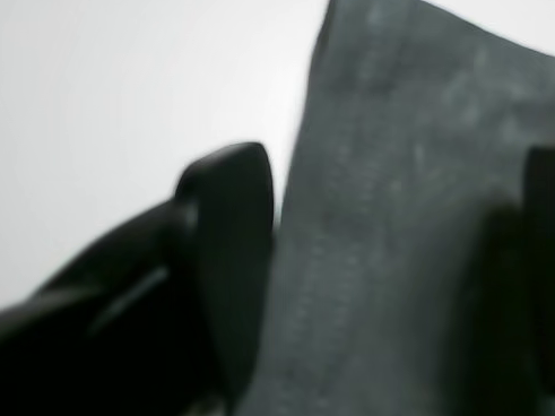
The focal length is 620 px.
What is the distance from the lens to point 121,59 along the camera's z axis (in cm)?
13.2

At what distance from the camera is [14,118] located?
13.0 centimetres

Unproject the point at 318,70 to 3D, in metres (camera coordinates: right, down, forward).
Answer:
(0.009, -0.029, 0.131)

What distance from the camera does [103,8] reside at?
0.443 ft

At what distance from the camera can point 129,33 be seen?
134mm

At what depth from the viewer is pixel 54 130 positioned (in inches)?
5.08

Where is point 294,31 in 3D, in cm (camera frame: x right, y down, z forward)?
(0.4, -3.8, 13.4)

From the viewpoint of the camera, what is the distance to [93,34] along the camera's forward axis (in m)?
0.134

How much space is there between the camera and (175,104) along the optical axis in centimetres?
13.0

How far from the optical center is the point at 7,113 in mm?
130

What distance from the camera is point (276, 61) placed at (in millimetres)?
132
